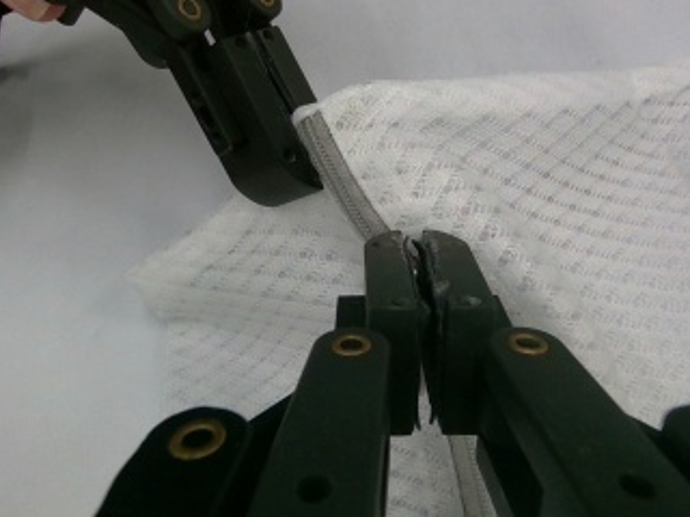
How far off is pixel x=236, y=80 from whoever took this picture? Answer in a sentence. From the lens, pixel x=236, y=80 is about 116 millimetres away.
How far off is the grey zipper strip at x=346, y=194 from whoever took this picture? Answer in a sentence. From the lens, the grey zipper strip at x=346, y=194 is about 102 millimetres away.
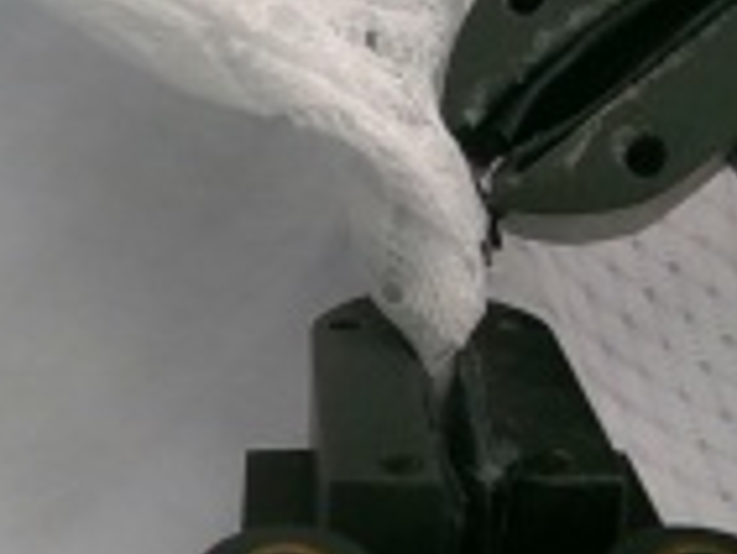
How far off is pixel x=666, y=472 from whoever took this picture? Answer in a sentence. From the lens, pixel x=666, y=472 is about 160 millimetres away.
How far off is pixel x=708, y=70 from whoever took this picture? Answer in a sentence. From the lens, pixel x=708, y=70 is about 105 millimetres away.
